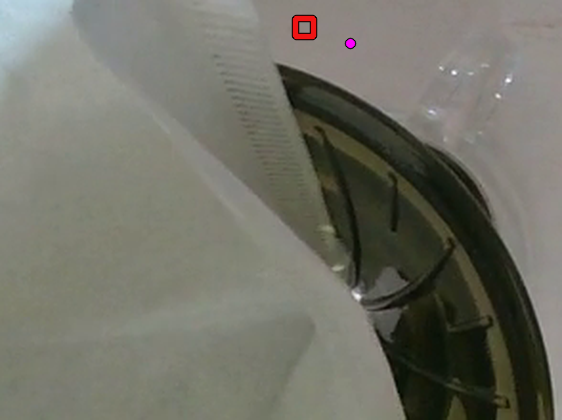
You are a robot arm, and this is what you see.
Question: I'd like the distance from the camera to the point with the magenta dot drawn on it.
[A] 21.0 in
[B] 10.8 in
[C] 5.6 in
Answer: B

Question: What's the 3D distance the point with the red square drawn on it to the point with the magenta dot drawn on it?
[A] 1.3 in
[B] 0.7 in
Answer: B

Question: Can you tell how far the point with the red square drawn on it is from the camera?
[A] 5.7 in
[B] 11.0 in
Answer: B

